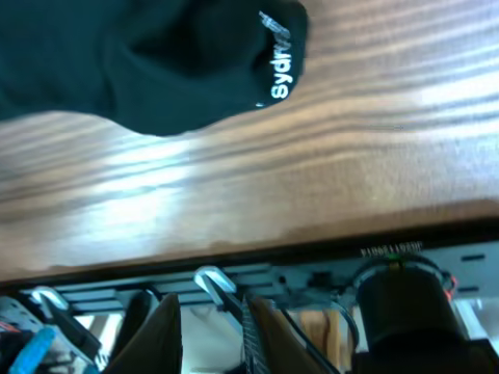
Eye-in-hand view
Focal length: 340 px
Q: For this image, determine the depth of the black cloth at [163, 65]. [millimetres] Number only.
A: 197
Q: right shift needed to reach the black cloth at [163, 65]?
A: No
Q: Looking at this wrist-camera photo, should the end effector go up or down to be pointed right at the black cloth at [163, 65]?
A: up
